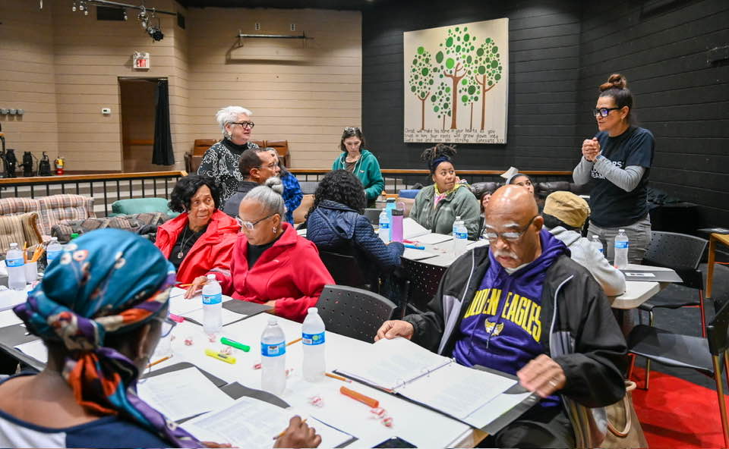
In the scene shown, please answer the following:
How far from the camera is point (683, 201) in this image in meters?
7.11

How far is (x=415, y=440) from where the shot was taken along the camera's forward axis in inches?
57.5

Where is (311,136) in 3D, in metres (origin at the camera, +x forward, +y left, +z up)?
(12.90, 1.20, 2.01)

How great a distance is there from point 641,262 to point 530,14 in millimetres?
7654

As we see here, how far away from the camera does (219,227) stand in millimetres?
3432

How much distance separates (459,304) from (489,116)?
9.12m

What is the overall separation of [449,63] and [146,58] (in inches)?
239

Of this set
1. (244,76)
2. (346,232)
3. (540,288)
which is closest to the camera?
(540,288)

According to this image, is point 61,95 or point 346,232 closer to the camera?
point 346,232

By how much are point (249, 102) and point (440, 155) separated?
27.0 feet

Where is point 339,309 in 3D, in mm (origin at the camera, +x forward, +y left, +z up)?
(2471, 107, -368)

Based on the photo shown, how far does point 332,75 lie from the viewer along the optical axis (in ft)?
41.2

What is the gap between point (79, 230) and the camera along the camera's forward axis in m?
5.23

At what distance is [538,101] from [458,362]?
909 centimetres

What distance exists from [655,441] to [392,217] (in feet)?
7.16

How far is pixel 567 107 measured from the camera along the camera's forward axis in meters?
10.0

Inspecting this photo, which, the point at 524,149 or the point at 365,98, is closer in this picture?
the point at 524,149

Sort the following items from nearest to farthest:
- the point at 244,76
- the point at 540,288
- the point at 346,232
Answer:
the point at 540,288
the point at 346,232
the point at 244,76

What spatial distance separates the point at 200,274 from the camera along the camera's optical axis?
3.31 meters

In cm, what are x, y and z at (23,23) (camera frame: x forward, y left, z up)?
(1109, 666, 392)

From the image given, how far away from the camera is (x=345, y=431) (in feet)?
4.96

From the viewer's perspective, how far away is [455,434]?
1.47 metres

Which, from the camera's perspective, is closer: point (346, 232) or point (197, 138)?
point (346, 232)
